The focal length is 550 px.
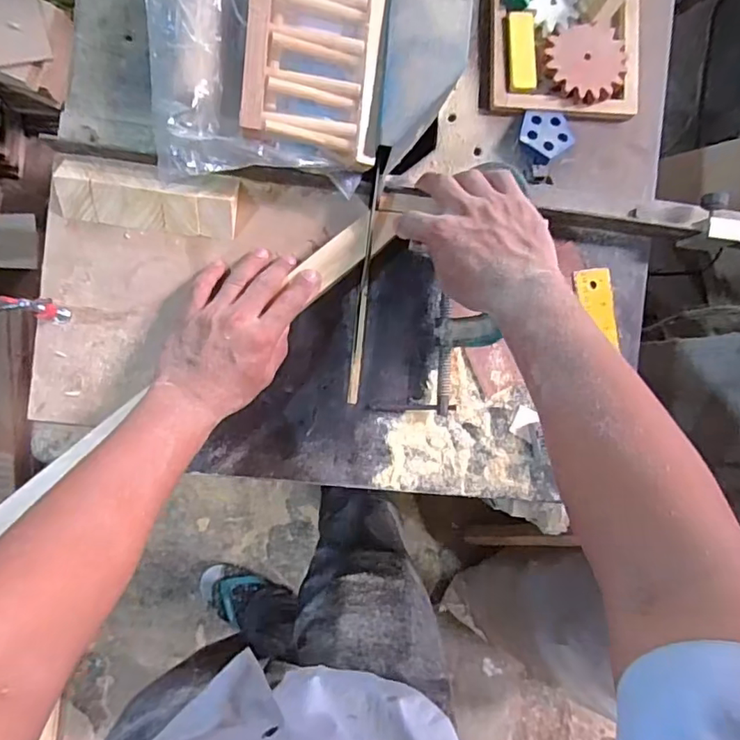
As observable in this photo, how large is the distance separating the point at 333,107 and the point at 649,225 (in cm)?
34.1

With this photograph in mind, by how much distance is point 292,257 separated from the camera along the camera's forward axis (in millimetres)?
542

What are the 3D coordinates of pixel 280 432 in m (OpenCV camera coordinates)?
(-0.090, 0.063, 0.553)

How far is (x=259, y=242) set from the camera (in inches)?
21.36

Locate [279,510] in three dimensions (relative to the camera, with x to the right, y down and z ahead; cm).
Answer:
(-21.4, 33.3, 130.0)

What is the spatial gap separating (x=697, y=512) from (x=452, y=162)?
1.392ft

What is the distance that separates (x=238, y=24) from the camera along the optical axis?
481 millimetres

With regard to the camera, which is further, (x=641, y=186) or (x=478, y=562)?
(x=478, y=562)

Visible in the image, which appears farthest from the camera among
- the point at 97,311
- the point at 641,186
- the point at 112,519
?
the point at 641,186

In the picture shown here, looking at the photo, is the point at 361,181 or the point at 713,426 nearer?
the point at 361,181

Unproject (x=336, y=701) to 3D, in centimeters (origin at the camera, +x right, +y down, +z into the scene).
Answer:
(-3.0, 29.8, 49.1)

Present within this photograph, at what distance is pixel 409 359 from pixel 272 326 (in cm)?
15.2

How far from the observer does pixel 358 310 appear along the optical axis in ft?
1.84

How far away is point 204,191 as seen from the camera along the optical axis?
51.9 centimetres

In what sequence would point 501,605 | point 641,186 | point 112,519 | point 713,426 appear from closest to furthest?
point 112,519, point 641,186, point 713,426, point 501,605

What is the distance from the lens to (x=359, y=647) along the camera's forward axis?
55.5cm

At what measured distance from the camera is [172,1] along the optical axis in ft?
1.51

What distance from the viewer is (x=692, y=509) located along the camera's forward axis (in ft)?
0.90

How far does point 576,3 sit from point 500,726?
148.0 centimetres

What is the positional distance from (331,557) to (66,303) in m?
0.43

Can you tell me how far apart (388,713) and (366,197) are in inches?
18.75

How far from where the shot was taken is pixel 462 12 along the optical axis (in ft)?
1.59

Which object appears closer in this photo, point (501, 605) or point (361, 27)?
point (361, 27)
